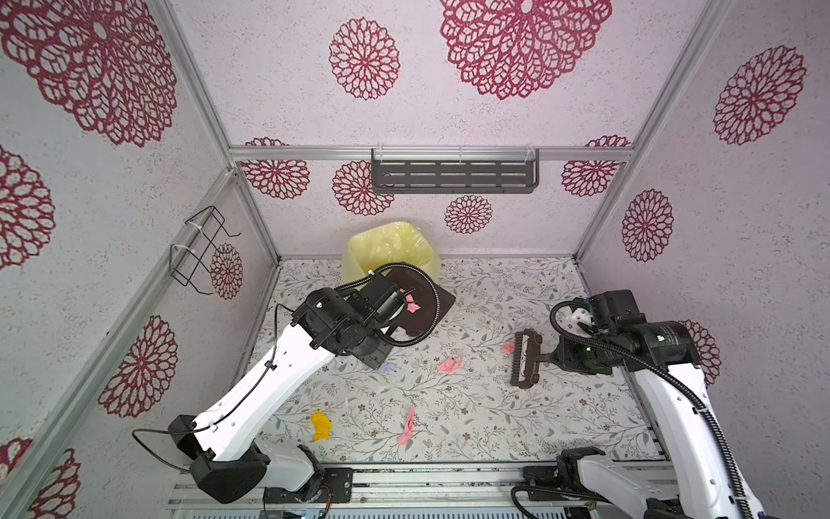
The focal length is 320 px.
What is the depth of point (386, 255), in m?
1.014
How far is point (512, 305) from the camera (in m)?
1.099
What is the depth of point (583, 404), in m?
0.885
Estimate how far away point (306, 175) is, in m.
1.010
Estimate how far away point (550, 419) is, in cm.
86.1
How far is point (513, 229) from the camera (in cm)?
119.9
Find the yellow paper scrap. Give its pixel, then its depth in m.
(323, 425), 0.834 m
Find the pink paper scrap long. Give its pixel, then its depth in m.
(403, 440), 0.814 m
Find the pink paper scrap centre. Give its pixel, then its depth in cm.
(451, 364), 94.6 cm
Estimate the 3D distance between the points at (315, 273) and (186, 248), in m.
0.469
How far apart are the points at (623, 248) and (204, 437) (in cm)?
116.9
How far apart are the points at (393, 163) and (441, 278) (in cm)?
43.3
